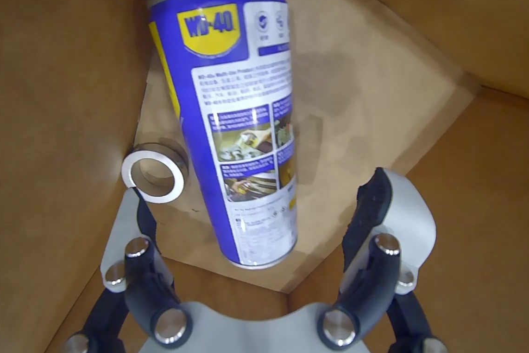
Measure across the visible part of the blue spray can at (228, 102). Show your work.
Real size ≈ 5.9 cm
Opposite edges: (173, 105), (292, 100)
Size in pixels = √((292 - 173)² + (105 - 100)²) = 119 px
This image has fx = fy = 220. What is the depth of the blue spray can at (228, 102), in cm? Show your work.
Depth = focal length · real size / size in pixels = 220 · 5.9 / 119 = 10.9 cm
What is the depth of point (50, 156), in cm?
8.4
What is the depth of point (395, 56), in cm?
14.1
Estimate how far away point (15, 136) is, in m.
0.06
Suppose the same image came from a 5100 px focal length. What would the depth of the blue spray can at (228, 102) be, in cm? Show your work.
Depth = focal length · real size / size in pixels = 5100 · 5.9 / 119 = 252.9 cm
